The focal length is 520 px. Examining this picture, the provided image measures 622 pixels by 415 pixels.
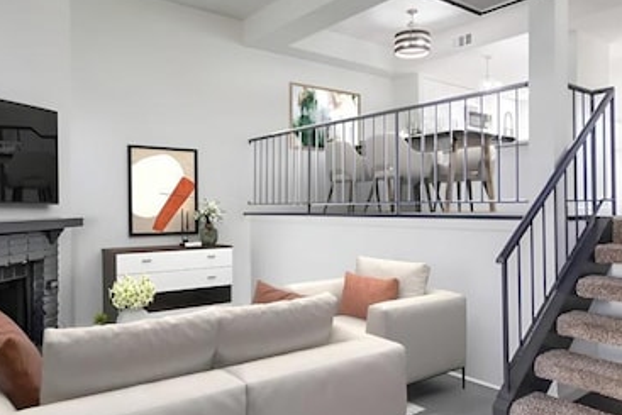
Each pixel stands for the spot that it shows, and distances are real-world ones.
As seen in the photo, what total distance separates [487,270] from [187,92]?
13.9 ft

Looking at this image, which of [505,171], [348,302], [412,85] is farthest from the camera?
[412,85]

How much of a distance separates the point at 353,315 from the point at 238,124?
3767 millimetres

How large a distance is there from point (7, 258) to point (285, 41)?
4.19 meters

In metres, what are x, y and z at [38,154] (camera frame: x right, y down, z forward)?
(-2.52, -0.49, 4.71)

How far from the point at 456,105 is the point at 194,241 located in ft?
18.5

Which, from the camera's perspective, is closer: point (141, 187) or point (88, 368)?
point (88, 368)

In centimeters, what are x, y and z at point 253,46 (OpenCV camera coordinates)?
(-80, -223, 700)

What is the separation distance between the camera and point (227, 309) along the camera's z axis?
7.58 ft

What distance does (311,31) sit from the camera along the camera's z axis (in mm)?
6324

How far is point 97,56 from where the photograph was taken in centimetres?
566

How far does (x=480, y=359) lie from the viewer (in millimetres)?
4054

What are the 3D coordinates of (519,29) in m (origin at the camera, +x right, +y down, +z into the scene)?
(2.60, -2.23, 6.39)

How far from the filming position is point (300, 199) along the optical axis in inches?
285

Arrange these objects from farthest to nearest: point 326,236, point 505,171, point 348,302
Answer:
1. point 505,171
2. point 326,236
3. point 348,302

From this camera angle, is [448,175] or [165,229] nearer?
[448,175]

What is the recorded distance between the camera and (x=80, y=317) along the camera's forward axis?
5.63 meters

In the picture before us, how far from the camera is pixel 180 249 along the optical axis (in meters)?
5.82

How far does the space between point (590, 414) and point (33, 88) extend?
16.4ft

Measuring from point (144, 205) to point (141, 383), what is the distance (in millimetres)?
4336

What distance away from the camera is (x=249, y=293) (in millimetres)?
6923

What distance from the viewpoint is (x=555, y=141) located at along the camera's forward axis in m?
3.62
